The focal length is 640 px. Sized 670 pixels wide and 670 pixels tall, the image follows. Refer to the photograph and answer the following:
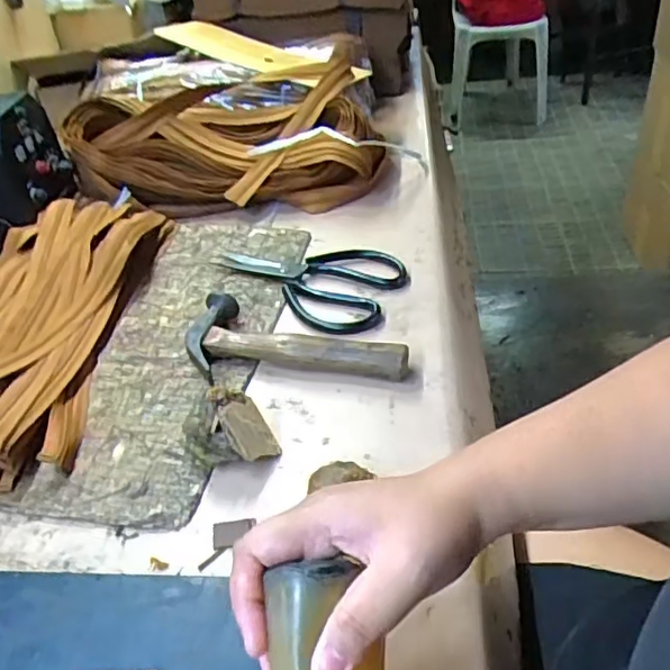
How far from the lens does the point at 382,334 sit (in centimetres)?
58.8

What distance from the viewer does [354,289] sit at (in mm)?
642

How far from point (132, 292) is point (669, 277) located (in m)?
1.55

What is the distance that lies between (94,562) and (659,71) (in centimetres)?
211.0

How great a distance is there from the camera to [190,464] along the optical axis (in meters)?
0.49

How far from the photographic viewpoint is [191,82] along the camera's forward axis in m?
0.84

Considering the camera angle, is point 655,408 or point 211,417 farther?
point 211,417

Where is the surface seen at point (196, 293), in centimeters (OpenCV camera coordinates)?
(-14.2, -4.2, 65.9)

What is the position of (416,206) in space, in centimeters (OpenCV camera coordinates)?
(9.8, -15.5, 77.8)

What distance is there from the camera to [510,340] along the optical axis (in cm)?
167.5

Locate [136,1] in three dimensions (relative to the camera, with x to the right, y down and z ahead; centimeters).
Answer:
(-34.8, -58.4, 113.1)

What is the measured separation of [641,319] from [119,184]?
141.0cm

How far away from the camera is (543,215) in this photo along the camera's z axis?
7.605ft

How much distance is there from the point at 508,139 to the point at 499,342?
138.3 cm

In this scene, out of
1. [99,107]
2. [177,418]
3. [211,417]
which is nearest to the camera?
[211,417]

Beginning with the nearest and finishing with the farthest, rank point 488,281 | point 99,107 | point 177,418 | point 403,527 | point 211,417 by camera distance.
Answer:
point 403,527, point 211,417, point 177,418, point 99,107, point 488,281

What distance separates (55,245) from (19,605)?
1.351 ft

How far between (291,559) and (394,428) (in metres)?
0.22

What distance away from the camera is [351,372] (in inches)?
21.57

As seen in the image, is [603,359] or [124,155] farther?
[603,359]

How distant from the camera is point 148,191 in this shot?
30.59 inches

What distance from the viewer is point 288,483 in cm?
47.8

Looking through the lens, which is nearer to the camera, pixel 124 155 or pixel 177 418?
pixel 177 418
